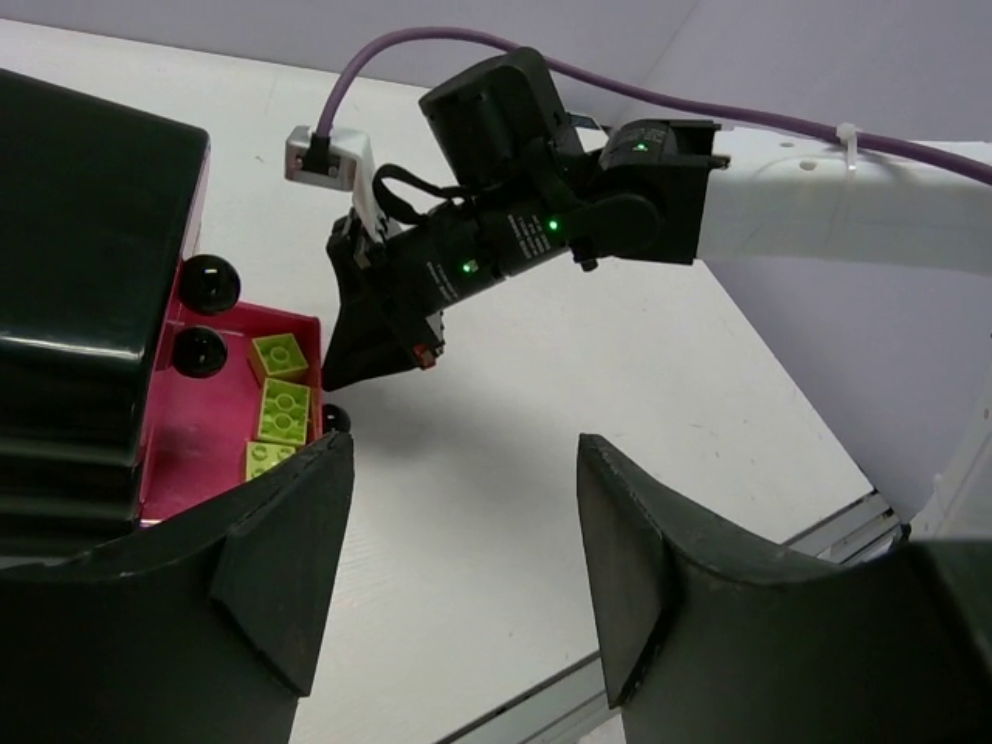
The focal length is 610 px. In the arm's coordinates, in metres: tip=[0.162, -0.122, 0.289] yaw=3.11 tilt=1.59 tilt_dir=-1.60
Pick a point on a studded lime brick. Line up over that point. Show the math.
Studded lime brick: pixel (284, 414)
Spot straight below the gripper: (254, 695)
Gap right in the picture ≈ -0.026 m (as if seen from straight overhead; perspective puts the point's pixel right of the landing spot)
Gap up in the picture ≈ 0.166 m
Picture right, in the arm's axes = (cos(yaw), sin(yaw)) = (cos(3.11), sin(3.11)) = (-1.000, 0.032)
Picture up, in the arm's axes = (-sin(yaw), cos(yaw)) = (-0.032, -1.000)
Move = gap right × picture right + gap up × picture up = -0.026 × (-1.000, 0.032) + 0.166 × (-0.032, -1.000) = (0.021, -0.167) m
Goal = tip + move = (0.162, -0.122) + (0.021, -0.167) = (0.183, -0.289) m
Distance to move = √(0.021² + (-0.167)²) = 0.168 m
Lined up before moving (within 0.02 m)? 0.168 ≥ 0.02, so no
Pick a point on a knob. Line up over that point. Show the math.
Knob: pixel (208, 279)
Spot straight below the gripper: (254, 695)
Gap right in the picture ≈ -0.086 m
Gap up in the picture ≈ 0.141 m
Picture right, in the arm's axes = (cos(yaw), sin(yaw)) = (cos(3.11), sin(3.11)) = (-1.000, 0.032)
Picture up, in the arm's axes = (-sin(yaw), cos(yaw)) = (-0.032, -1.000)
Move = gap right × picture right + gap up × picture up = -0.086 × (-1.000, 0.032) + 0.141 × (-0.032, -1.000) = (0.081, -0.144) m
Goal = tip + move = (0.162, -0.122) + (0.081, -0.144) = (0.243, -0.266) m
Distance to move = √(0.081² + (-0.144)²) = 0.165 m
Lined up before moving (within 0.02 m)? 0.165 ≥ 0.02, so no
